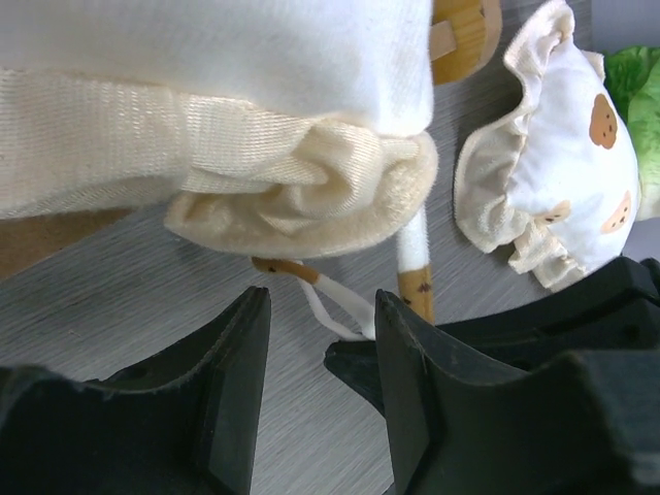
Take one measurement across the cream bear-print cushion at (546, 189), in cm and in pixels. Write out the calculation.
Actual size ≈ 18.2 cm
Edge pixels: (512, 266), (603, 64)
Size in pixels = √((603 - 512)² + (266 - 64)²) = 222 px
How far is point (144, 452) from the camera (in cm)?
5.5
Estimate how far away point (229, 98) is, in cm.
7.5
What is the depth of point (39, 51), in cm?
5.8
